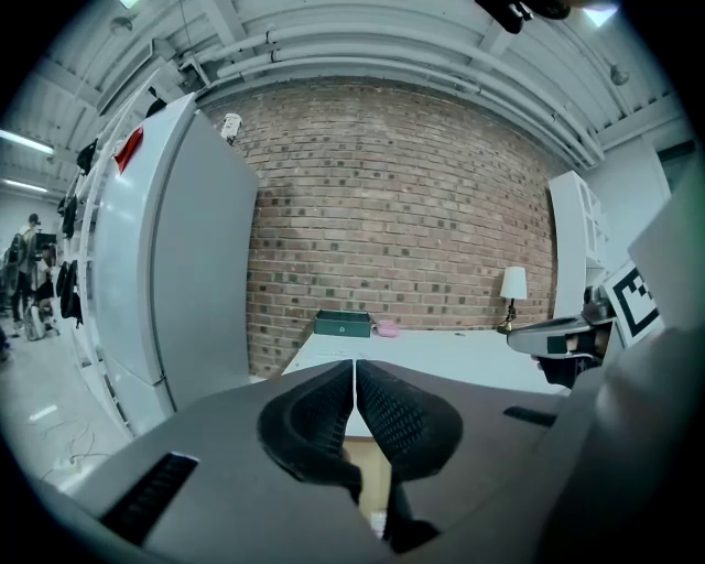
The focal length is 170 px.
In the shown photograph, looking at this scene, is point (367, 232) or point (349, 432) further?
point (367, 232)

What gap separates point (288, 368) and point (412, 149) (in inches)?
50.61

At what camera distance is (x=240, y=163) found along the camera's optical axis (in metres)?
0.580

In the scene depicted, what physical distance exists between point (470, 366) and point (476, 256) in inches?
27.58

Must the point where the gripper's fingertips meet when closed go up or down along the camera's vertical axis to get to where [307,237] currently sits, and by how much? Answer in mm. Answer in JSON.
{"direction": "up", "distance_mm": 292}

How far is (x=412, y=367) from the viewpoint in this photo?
484mm

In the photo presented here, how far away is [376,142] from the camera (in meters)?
0.844

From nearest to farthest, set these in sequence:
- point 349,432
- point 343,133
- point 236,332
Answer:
point 349,432, point 236,332, point 343,133

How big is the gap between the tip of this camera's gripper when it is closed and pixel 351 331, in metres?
0.634

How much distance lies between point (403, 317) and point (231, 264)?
903 millimetres

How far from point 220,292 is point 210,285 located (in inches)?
2.72

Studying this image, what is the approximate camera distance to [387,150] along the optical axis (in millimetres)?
847

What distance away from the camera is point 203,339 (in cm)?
49.3

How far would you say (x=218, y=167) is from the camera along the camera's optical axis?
0.461 meters

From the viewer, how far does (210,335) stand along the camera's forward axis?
1.770 ft

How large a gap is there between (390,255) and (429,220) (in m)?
0.308

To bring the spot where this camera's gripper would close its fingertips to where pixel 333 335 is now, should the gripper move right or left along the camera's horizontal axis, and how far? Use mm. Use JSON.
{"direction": "left", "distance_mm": 94}

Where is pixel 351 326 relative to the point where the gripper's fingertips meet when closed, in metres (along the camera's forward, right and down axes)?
(0.612, -0.011, 0.145)

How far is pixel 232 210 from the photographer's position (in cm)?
61.4

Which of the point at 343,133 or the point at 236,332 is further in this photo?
the point at 343,133

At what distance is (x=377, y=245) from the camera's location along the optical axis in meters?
0.865

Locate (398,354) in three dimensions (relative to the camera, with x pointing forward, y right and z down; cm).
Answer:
(57.7, 16.9, 26.8)

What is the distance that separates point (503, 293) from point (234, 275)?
1479 millimetres

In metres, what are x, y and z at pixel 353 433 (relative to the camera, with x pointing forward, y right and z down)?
(0.239, 0.001, 0.273)

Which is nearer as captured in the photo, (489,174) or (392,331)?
(392,331)

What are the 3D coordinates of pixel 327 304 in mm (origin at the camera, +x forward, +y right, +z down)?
(874, -132, 121)

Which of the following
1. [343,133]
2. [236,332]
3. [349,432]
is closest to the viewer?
[349,432]
